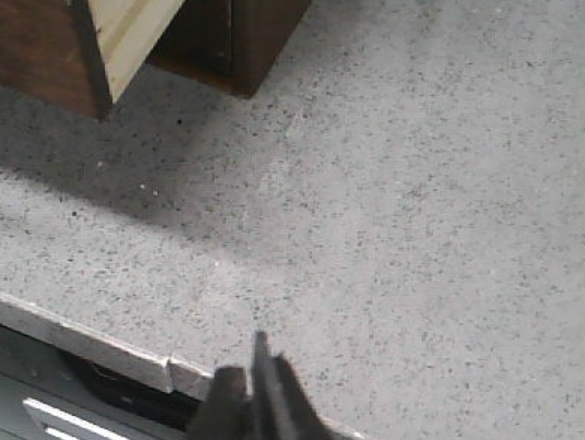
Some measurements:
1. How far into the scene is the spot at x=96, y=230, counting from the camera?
It's roughly 15.3 in from the lens.
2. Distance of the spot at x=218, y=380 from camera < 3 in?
No.
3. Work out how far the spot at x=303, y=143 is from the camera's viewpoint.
17.0 in.
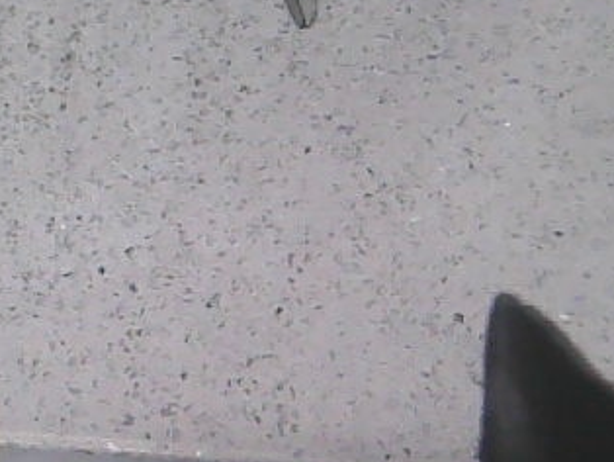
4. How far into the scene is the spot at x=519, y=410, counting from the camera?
It's roughly 4.3 in from the lens.
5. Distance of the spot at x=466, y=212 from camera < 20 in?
Yes.
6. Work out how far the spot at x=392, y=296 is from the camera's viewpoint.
11.2 in.
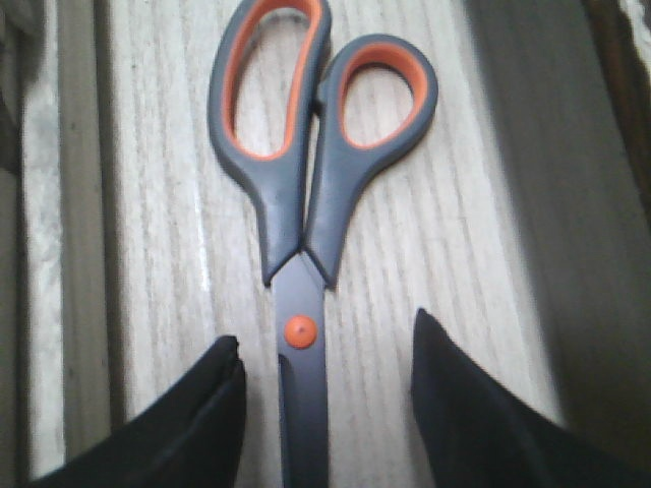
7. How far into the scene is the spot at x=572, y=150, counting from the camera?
It's roughly 5.4 in from the lens.
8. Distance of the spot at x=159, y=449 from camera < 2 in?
No.
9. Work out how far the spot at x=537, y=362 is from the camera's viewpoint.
6.8 in.
